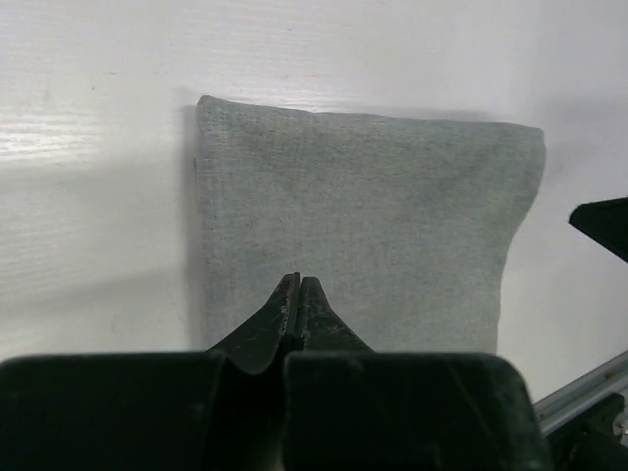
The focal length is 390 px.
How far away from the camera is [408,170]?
25.7cm

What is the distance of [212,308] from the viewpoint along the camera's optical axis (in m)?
0.211

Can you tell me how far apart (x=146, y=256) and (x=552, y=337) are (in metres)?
0.393

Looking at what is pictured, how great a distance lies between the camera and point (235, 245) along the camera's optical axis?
0.214 meters

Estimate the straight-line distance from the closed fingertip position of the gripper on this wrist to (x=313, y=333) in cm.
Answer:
6.2

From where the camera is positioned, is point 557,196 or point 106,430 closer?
point 106,430

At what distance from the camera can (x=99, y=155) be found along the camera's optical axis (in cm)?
18.2

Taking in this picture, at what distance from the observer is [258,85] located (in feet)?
0.697

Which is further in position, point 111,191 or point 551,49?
point 551,49

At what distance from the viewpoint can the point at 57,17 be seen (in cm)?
16.7

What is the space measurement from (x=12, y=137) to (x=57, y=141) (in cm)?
1.6

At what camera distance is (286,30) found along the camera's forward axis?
215 millimetres

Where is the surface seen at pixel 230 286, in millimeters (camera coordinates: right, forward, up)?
(-48, 214, -25)

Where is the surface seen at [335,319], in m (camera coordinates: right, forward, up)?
(0.005, 0.098, -0.020)

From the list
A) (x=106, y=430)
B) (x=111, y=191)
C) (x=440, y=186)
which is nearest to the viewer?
(x=106, y=430)

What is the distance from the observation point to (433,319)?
0.976 feet

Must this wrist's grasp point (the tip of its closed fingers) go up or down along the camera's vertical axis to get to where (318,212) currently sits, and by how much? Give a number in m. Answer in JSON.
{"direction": "up", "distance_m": 0.034}

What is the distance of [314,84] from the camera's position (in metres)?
0.228

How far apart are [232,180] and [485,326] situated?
0.254 metres

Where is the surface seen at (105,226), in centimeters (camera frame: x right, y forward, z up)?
(-10.4, 18.7, 0.7)

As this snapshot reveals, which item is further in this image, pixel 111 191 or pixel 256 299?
pixel 256 299

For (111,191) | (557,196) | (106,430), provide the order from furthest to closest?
(557,196) > (111,191) > (106,430)

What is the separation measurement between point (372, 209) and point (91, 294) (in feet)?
0.553

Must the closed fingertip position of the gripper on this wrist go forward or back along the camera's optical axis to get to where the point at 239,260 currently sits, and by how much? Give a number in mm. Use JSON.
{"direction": "forward", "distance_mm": 66}

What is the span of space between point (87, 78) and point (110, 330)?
122 millimetres

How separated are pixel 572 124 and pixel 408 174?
0.211 metres

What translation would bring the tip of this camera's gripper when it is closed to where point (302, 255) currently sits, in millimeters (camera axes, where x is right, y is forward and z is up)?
(-3, 86, 7)
